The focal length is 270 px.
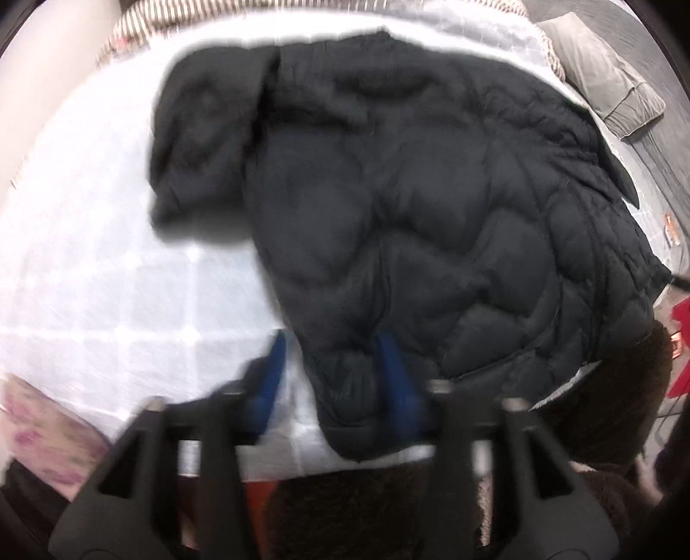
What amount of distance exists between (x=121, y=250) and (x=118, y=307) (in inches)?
2.26

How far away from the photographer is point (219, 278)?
181 millimetres

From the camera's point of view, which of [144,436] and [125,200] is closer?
[144,436]

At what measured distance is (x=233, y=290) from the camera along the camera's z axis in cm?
17.9

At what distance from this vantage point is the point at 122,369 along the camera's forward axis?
0.497 feet

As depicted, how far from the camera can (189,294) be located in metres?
0.176

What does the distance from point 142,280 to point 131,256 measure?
0.101 ft

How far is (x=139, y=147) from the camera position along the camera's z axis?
9.73 inches

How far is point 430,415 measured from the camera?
0.207 ft

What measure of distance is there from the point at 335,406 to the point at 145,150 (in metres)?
0.349

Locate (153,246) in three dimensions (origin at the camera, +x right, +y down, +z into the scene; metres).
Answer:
(-0.155, -0.025, 0.190)

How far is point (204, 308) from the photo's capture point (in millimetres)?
173

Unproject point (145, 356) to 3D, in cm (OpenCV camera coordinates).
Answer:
(-14.3, 6.2, 15.7)

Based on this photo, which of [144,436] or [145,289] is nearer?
[144,436]

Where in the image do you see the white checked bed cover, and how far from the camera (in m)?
[108,280], 0.177 m

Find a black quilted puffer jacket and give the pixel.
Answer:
(431, 194)

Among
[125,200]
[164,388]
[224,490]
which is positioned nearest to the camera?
[224,490]

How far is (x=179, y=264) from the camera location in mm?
184

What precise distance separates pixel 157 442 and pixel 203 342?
4.95 inches

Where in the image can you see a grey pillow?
(604, 78)
